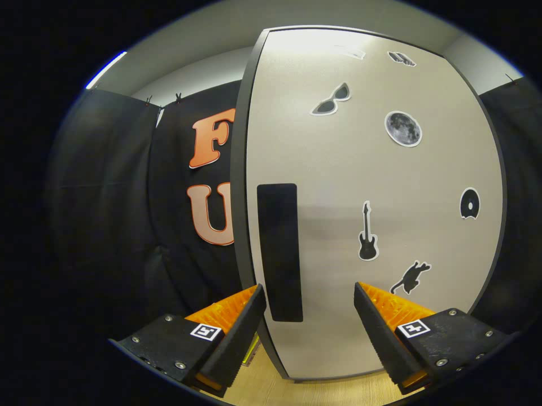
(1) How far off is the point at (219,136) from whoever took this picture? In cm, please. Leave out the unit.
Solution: 74.2
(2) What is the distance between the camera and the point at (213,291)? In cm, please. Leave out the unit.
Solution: 78.0
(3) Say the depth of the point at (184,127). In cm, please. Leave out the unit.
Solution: 81.3
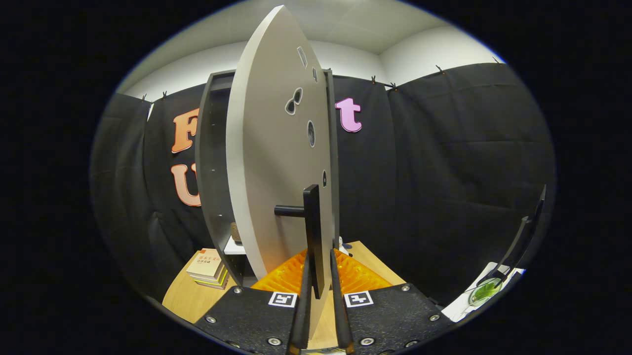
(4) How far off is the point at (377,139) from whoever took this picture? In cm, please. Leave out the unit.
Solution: 93.9
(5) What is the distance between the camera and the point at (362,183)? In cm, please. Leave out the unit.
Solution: 97.9
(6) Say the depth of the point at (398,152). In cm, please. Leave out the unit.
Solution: 97.9
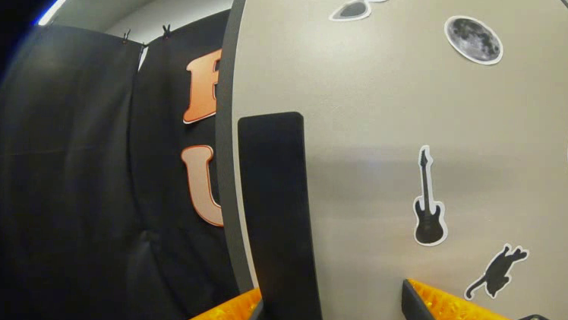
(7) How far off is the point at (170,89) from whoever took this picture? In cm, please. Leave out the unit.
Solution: 70.8
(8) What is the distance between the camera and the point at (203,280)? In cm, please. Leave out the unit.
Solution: 63.0
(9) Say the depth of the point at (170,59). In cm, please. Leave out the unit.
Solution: 72.8
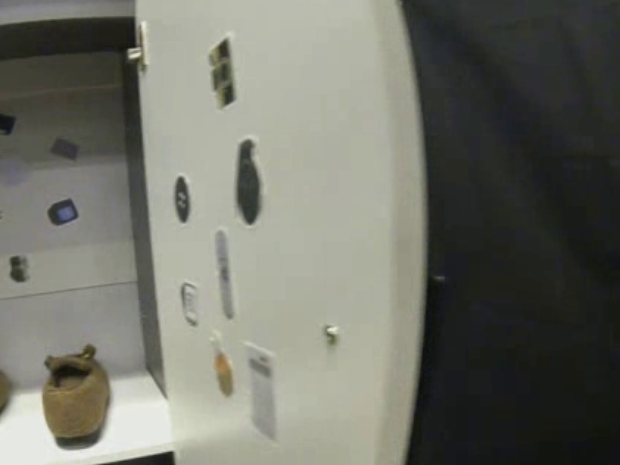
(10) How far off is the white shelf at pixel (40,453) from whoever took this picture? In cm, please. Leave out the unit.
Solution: 41.3
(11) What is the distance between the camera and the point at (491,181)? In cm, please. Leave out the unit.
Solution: 96.7
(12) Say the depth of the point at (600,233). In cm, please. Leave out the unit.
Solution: 78.4
